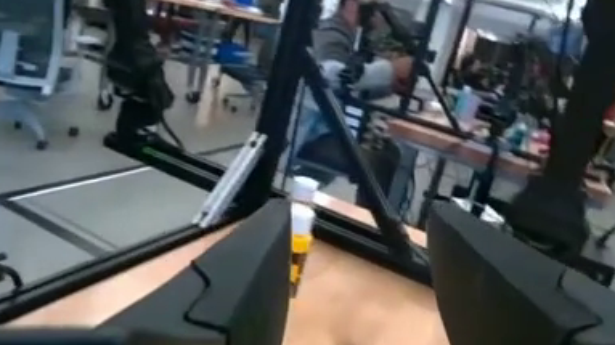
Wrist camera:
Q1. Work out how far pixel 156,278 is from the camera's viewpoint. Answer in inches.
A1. 20.3 inches

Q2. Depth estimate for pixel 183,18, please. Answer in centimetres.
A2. 476.0 centimetres

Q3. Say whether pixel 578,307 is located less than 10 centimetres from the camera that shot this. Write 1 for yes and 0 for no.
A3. 1

